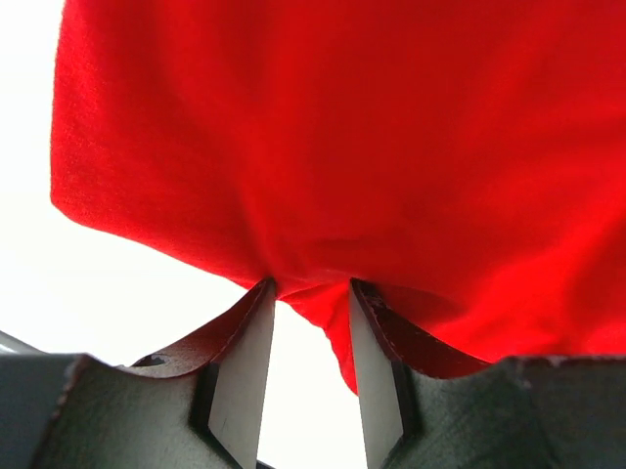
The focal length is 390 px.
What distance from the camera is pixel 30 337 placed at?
380 millimetres

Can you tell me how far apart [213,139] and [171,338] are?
22.6 centimetres

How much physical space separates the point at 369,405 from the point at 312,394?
0.209 m

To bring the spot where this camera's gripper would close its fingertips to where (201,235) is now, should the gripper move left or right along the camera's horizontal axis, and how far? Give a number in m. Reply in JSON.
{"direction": "left", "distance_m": 0.037}

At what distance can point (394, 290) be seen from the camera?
0.433 feet

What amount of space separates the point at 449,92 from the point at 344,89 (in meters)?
0.026

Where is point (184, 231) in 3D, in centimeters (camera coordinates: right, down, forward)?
(-4.4, -0.3, 13.0)

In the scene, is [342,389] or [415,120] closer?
[415,120]

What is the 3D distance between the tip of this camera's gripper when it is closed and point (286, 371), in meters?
0.154

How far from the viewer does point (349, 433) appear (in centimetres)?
32.4

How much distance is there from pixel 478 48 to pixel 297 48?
0.042 metres

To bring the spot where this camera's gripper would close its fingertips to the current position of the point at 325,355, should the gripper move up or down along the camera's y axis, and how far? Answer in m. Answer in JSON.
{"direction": "down", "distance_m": 0.058}

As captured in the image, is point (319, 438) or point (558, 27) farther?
point (319, 438)

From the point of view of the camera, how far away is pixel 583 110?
93mm

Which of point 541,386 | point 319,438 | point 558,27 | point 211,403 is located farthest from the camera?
point 319,438

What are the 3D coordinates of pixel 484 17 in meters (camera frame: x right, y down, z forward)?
(0.037, -0.049, 0.083)

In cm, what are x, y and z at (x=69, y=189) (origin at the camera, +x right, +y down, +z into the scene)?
(-7.7, -1.6, 12.0)

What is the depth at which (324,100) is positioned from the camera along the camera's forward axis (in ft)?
0.327

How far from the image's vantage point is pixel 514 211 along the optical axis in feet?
0.361

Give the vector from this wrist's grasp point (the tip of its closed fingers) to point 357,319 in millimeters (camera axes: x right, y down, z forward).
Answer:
(15, 9, -25)

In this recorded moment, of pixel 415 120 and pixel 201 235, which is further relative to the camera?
pixel 201 235

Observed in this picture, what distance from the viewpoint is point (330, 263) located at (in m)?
0.130

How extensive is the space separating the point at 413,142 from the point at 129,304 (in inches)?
9.76

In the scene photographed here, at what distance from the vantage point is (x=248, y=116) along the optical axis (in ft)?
0.345

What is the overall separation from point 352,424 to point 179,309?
16.8cm

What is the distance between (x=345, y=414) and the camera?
30.2 cm

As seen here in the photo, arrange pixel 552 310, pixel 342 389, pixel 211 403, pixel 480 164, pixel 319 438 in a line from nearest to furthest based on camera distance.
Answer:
pixel 211 403 → pixel 480 164 → pixel 552 310 → pixel 342 389 → pixel 319 438
